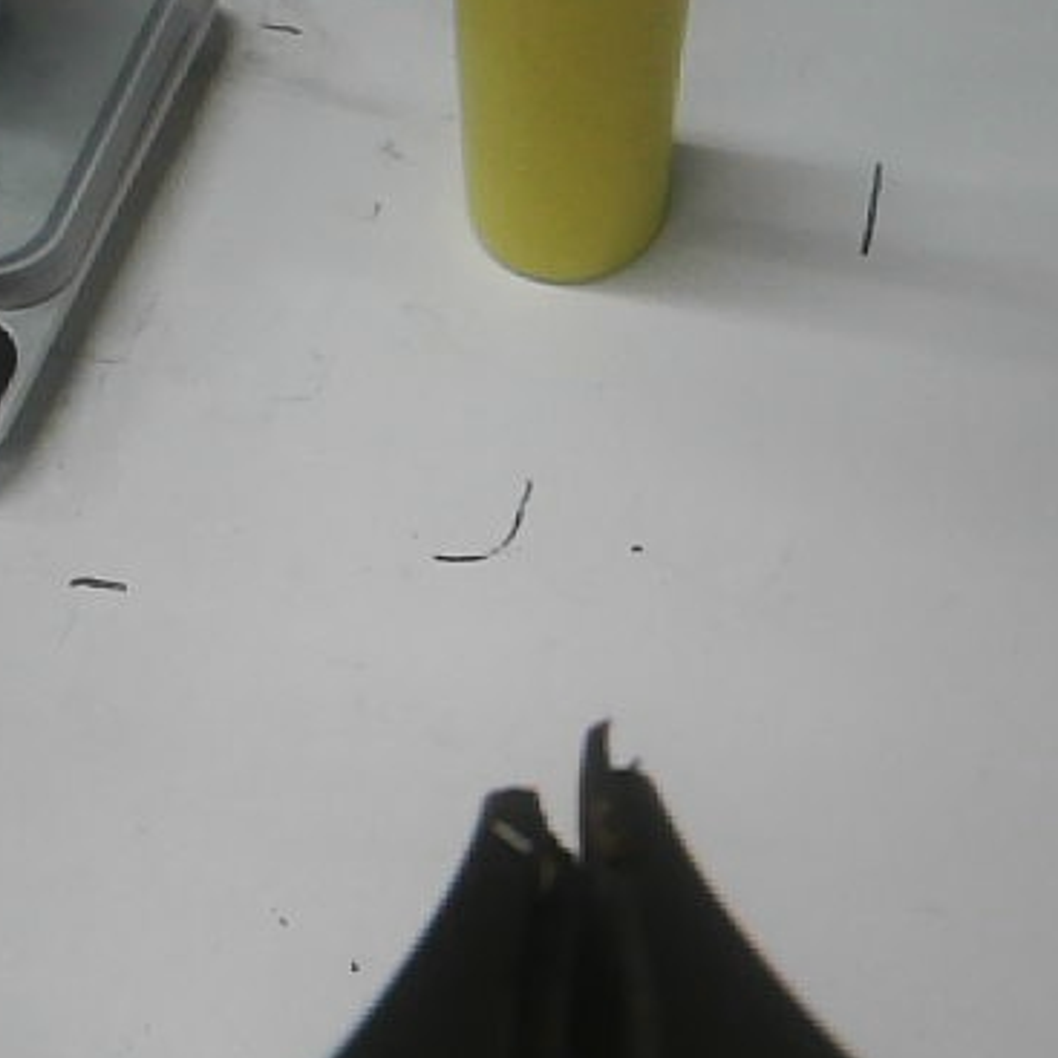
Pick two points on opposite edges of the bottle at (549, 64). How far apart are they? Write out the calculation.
True span: about 5.8 cm
Edge pixels: (459, 64), (678, 64)
Apparent span = 678 - 459 = 219 px
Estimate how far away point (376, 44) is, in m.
0.487
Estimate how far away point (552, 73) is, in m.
0.352
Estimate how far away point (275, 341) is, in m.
0.428
